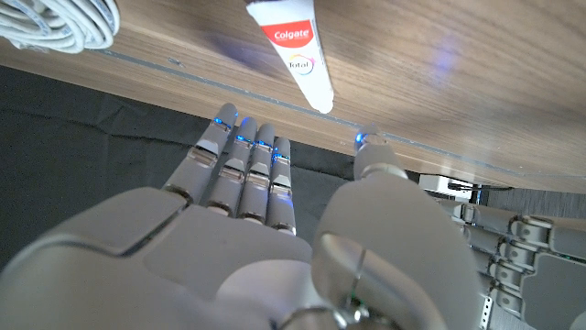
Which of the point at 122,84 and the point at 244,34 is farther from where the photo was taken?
the point at 122,84

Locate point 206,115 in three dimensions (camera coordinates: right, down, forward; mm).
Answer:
(-189, -114, 465)

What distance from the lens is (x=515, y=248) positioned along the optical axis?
208 mm

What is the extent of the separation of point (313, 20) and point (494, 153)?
0.351 metres

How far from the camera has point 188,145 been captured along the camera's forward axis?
579mm

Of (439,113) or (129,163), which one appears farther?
(129,163)

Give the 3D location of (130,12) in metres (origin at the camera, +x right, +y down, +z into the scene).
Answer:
(-0.118, -0.108, 0.151)

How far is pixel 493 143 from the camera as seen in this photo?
0.858 feet

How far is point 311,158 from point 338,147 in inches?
6.56

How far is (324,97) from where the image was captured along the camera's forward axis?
180 mm

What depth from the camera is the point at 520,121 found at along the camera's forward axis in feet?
0.629

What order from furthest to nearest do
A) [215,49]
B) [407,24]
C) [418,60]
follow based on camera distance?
[215,49], [418,60], [407,24]

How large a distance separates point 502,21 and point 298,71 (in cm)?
10.9

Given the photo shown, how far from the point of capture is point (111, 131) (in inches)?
20.98

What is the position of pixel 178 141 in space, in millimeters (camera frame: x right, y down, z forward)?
(-312, -73, 571)

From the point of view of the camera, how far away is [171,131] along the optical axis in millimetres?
563

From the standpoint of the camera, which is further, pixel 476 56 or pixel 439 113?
pixel 439 113

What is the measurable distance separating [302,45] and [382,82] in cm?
8.8

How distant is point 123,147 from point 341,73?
0.615m

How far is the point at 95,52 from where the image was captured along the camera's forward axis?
0.779 feet

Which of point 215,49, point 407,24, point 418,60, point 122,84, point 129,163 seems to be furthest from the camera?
point 129,163

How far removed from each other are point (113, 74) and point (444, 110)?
0.439 meters

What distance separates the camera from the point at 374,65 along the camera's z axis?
6.04 inches
